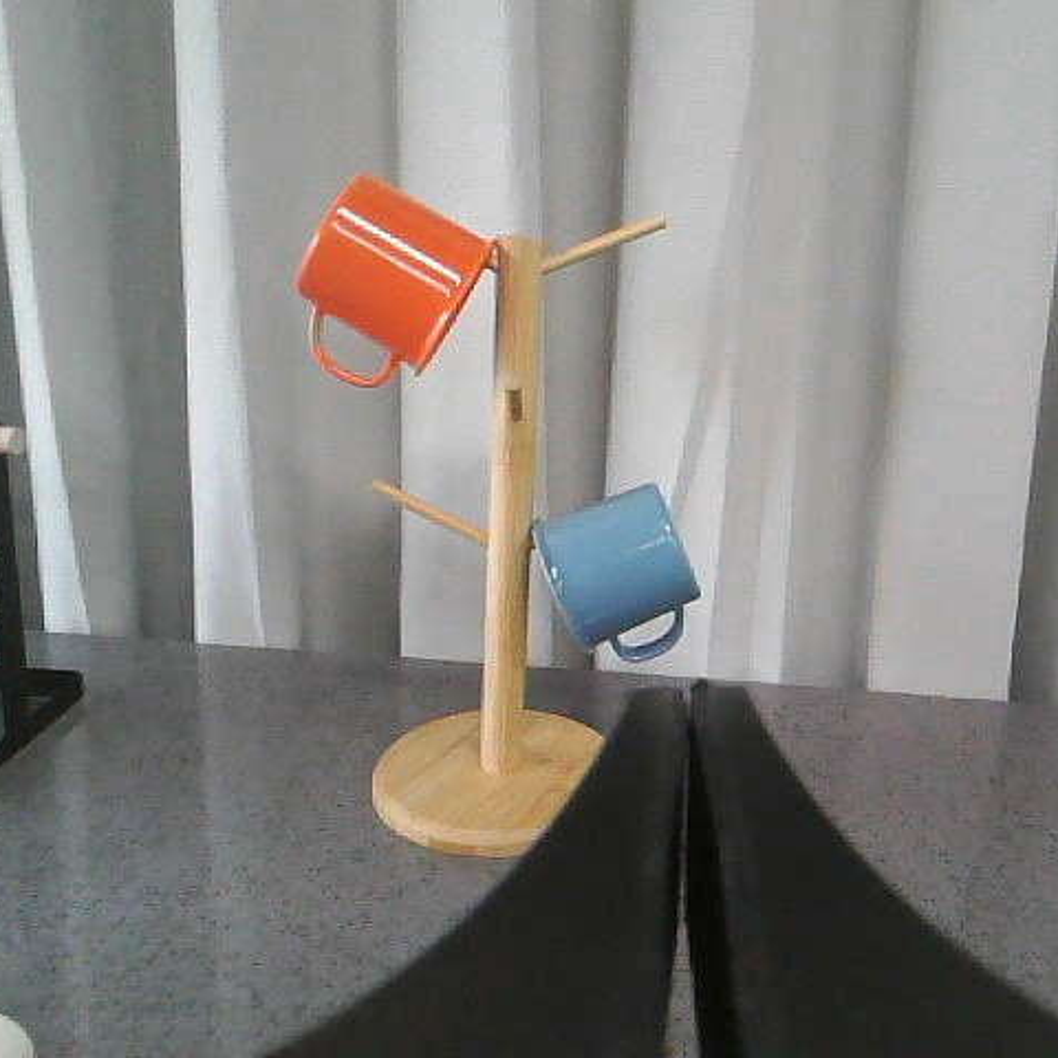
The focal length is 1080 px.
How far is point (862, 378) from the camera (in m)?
0.693
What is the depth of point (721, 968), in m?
0.075
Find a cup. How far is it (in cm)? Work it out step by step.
Pixel: (393, 265)
Endpoints: (310, 251), (449, 328)
Size in the image = sqrt((449 - 310)^2 + (328 - 251)^2) = 159 px
Physical size: about 6.8 cm
Distance = focal length * physical size / size in the image = 1080 * 6.8 / 159 = 46.2 cm
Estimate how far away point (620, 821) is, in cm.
8.4
